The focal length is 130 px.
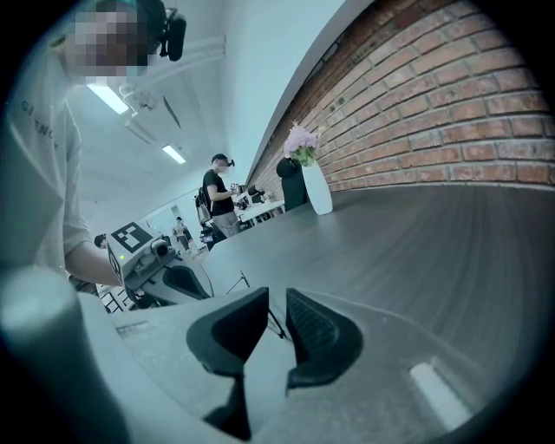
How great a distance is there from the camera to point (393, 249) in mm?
165

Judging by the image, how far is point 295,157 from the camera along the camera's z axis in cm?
39.1

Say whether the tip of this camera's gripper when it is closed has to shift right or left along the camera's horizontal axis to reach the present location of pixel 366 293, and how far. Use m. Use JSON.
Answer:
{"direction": "right", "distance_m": 0.109}

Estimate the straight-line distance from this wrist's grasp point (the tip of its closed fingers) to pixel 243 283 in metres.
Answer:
0.175

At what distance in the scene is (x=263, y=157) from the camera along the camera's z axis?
1.776m

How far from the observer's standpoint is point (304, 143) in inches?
13.63

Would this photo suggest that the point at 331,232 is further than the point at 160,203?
No

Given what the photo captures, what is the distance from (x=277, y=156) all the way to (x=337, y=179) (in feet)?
2.796

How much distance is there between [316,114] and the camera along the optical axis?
2.109 feet

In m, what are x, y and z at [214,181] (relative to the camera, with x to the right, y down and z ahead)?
(-0.696, -0.428, 1.281)

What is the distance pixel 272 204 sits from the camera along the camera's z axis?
5.344ft

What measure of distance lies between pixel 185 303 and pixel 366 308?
21.7 cm

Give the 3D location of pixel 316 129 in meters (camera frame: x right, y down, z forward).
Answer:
(0.229, -0.581, 0.709)

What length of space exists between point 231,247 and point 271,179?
153.9cm

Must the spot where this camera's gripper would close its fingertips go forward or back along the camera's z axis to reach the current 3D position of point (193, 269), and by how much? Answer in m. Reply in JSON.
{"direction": "forward", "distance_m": 0.080}

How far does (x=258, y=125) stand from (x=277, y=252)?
49.96 inches

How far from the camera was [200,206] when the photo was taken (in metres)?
1.311

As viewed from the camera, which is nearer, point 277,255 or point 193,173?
point 277,255

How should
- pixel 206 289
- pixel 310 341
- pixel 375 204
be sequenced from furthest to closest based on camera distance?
pixel 375 204 → pixel 206 289 → pixel 310 341

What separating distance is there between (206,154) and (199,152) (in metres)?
0.342

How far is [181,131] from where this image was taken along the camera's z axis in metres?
2.284

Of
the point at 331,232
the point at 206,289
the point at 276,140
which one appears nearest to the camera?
the point at 206,289

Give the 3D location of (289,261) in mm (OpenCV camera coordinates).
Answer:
(20, 83, 266)

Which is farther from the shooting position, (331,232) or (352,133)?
(352,133)

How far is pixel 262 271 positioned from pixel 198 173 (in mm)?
5107

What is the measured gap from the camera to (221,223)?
1328 mm

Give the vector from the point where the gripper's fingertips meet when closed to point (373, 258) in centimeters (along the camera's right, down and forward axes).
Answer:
(14.9, 0.3, 6.4)
